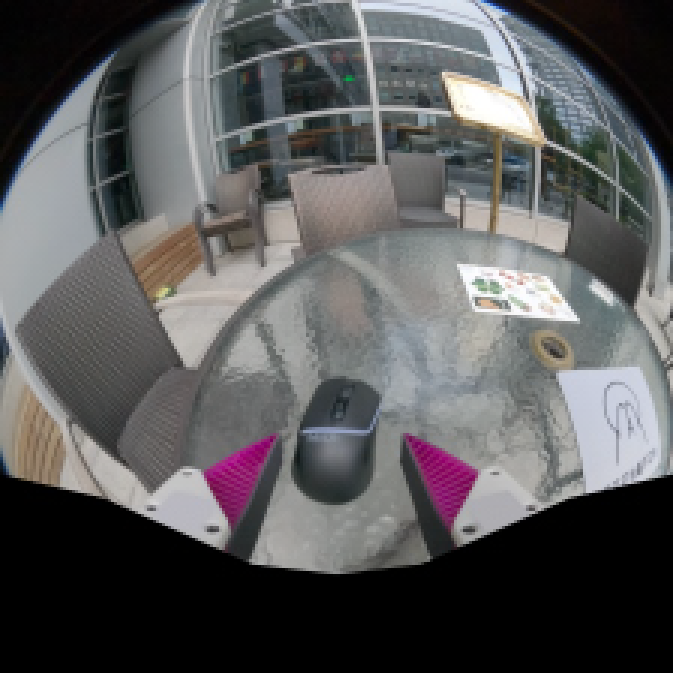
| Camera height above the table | 0.213 meters |
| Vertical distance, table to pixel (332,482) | 0.023 meters |
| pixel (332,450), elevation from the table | 0.034 meters |
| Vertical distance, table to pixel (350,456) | 0.030 meters |
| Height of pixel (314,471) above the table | 0.027 meters |
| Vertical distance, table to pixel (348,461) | 0.029 meters |
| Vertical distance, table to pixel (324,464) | 0.030 meters |
